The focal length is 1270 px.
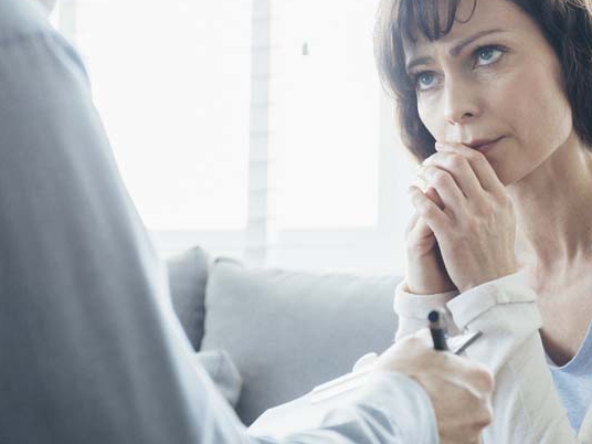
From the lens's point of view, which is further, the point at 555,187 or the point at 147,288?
the point at 555,187

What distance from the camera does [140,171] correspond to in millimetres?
3430

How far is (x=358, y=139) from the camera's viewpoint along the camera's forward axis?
3.24m

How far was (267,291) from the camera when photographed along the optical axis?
2.43 meters

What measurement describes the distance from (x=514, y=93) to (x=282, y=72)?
1496 millimetres

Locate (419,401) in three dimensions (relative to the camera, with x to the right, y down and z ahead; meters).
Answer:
(0.09, 0.13, 0.92)

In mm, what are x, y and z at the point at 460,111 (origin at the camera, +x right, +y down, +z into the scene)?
(220, -149, 1699)

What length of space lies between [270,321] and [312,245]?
0.90 metres

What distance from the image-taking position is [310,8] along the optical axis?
3292mm

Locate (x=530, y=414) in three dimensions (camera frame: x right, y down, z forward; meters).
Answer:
(0.26, 0.21, 1.39)

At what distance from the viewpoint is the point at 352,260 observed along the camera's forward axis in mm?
3212

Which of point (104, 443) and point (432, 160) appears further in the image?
point (432, 160)

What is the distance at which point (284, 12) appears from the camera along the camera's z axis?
10.7 ft

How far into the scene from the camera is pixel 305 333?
234 cm

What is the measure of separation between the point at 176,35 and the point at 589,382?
6.88 feet

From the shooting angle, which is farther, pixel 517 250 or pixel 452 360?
pixel 517 250

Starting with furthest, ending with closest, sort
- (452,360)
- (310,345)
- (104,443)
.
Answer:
(310,345)
(452,360)
(104,443)

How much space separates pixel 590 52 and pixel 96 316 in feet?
3.94

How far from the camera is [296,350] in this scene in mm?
2327

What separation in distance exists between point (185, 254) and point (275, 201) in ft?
1.63

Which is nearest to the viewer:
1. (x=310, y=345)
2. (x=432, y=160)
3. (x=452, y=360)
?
(x=452, y=360)

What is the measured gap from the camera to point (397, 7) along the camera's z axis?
5.78ft

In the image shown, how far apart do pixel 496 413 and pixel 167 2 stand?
7.32ft
